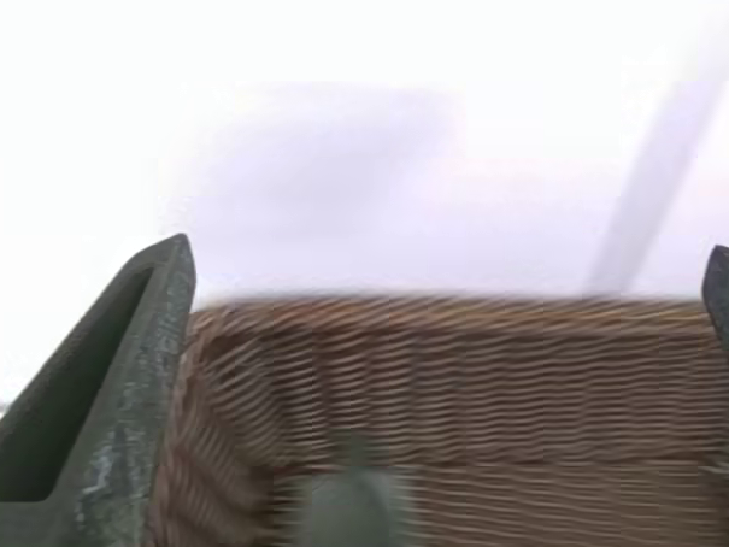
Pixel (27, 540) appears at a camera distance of 3in.
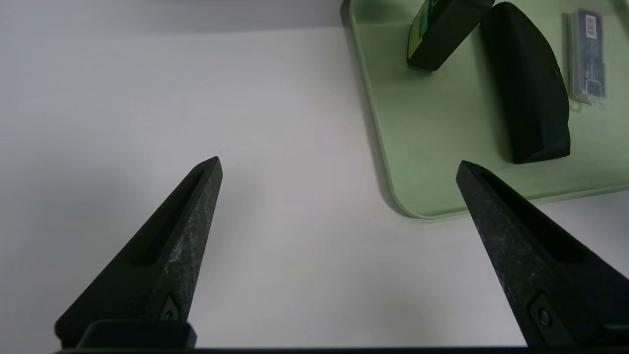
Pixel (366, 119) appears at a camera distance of 13in.
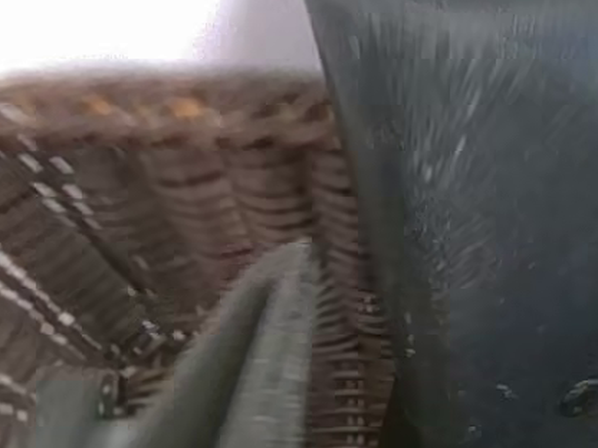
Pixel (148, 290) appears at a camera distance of 11in.
